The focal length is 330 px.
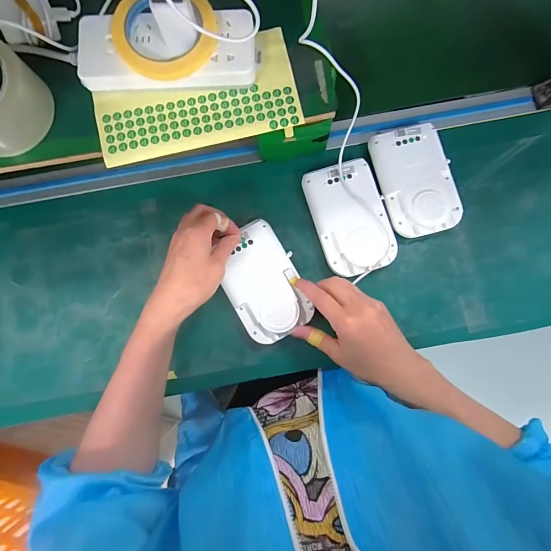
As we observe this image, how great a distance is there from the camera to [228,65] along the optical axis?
1.116ft

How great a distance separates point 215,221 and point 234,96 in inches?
5.55

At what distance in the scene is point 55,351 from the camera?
0.442 m

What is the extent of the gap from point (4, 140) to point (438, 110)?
21.58 inches

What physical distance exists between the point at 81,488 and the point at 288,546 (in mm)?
218

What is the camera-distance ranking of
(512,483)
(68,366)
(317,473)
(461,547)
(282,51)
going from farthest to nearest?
(68,366) > (282,51) > (317,473) > (512,483) > (461,547)

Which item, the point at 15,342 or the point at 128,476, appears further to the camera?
the point at 15,342

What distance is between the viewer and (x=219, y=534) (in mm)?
245

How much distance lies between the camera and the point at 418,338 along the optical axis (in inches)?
17.20

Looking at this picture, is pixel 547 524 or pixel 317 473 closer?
pixel 547 524

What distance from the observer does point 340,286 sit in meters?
0.385

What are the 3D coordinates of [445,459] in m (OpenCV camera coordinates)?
(0.133, 0.144, 0.256)

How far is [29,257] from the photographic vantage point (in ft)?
1.521

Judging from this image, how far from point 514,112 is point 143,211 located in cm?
55.0

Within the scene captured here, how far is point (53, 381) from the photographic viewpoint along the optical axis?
1.427 ft

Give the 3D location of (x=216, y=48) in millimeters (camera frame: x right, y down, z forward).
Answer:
(-61, -234, 339)

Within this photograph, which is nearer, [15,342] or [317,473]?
[317,473]

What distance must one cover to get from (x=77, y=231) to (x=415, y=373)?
1.567 ft

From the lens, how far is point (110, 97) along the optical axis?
367 mm

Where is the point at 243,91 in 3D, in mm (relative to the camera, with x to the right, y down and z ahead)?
(-36, -206, 368)

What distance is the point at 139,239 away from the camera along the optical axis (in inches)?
18.40

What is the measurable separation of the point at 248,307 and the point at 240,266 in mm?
54

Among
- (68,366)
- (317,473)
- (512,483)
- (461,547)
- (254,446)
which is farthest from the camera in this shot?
(68,366)
